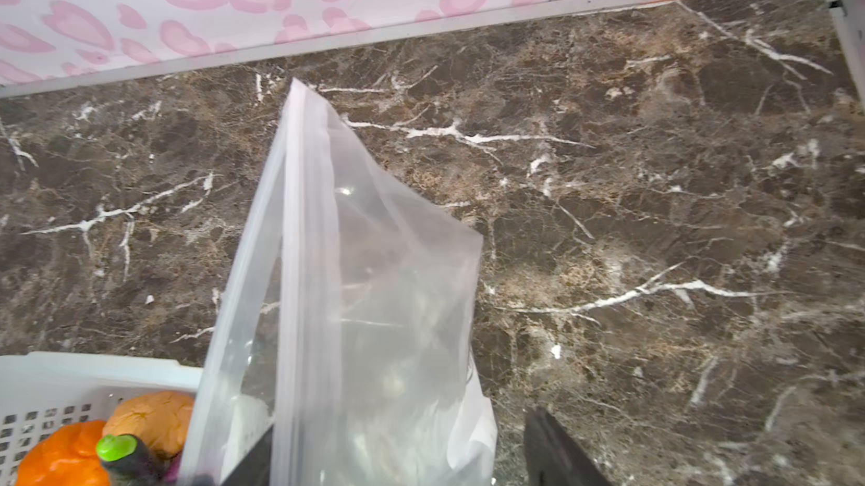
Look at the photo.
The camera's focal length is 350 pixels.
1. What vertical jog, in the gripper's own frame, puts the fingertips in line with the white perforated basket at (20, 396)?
down: 7.4 inches
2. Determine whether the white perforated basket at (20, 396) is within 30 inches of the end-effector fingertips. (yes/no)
yes
